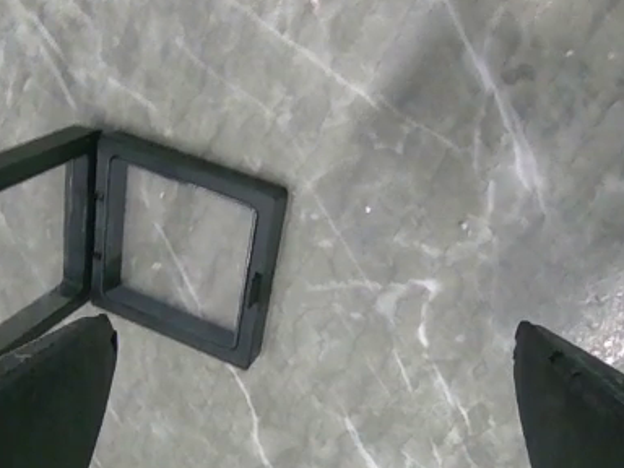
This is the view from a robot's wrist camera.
depth at the surface at (44, 320) - 25.2 centimeters
depth at the surface at (593, 23) - 17.7 centimeters
depth at the surface at (392, 238) - 22.2 centimeters
depth at the surface at (611, 327) - 20.3 centimeters
